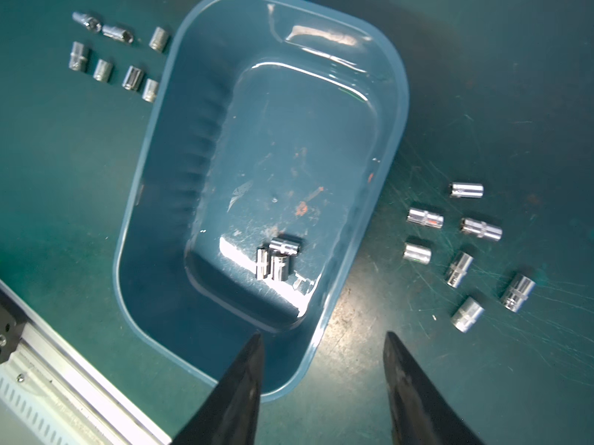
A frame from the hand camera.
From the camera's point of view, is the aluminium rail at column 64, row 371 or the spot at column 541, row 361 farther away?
The aluminium rail at column 64, row 371

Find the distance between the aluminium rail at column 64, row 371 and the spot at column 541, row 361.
Approx. 49.5 centimetres

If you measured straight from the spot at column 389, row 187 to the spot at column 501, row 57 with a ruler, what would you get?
Approx. 12.0 centimetres

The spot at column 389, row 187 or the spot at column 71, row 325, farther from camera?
The spot at column 71, row 325

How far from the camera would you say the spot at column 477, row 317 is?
Approx. 18.1 centimetres

